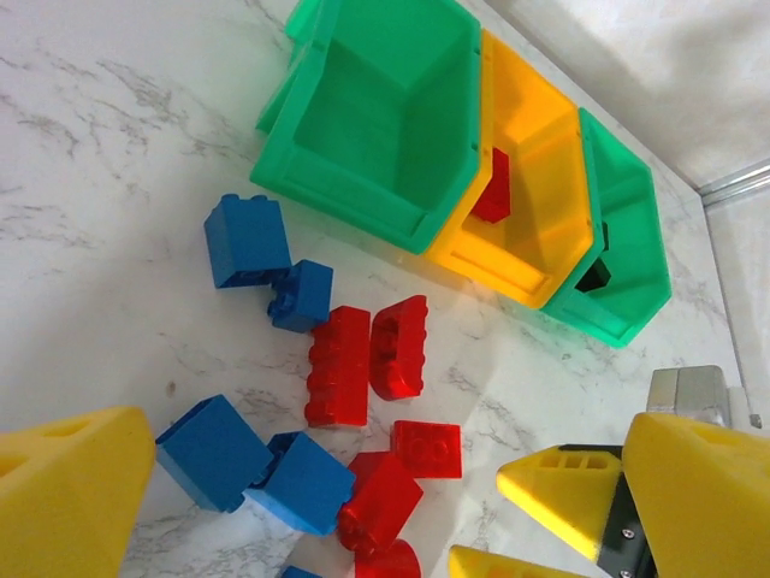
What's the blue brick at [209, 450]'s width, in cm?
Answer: 3.6 centimeters
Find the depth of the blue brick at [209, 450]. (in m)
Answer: 0.199 meters
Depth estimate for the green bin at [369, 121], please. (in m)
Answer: 0.361 meters
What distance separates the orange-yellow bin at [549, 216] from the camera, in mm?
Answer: 385 millimeters
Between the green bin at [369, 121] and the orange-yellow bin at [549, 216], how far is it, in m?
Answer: 0.164 meters
